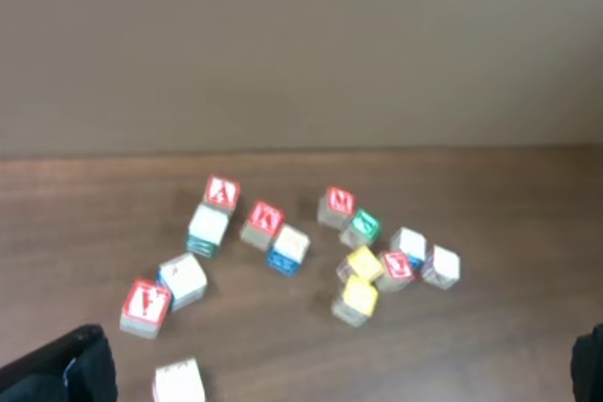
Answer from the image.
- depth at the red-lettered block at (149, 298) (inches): 15
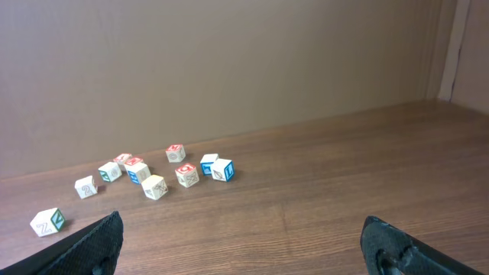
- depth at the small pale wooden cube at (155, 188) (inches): 17
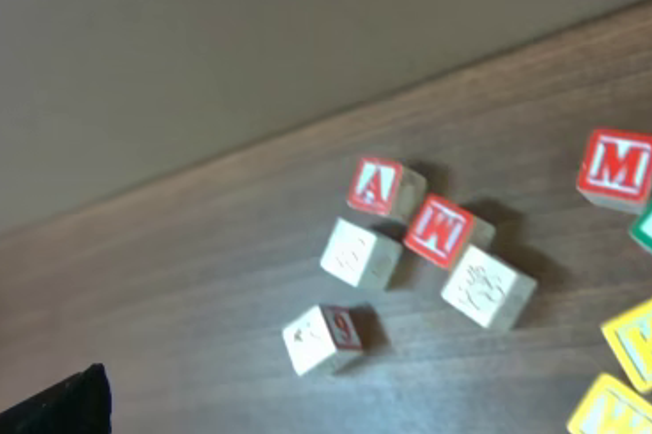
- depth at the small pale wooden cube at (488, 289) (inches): 11
